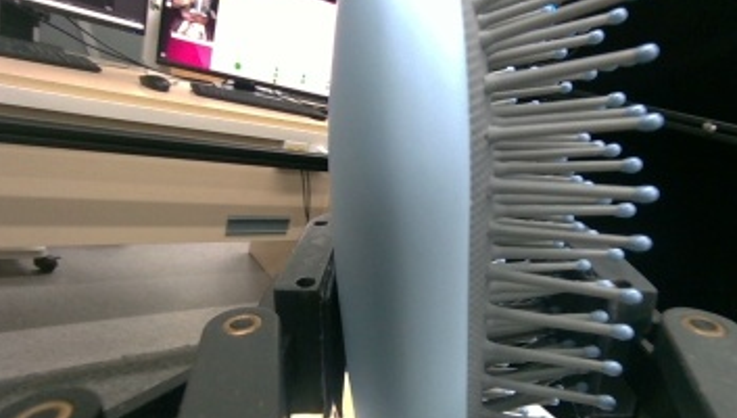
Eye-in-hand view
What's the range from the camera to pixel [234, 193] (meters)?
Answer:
1.40 m
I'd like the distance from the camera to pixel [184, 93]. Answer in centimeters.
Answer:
136 cm
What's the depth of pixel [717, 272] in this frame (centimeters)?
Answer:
95 cm
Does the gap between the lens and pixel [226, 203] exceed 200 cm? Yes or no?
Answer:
no
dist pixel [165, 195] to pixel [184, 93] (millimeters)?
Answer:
309 mm
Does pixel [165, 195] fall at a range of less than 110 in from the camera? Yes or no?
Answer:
yes
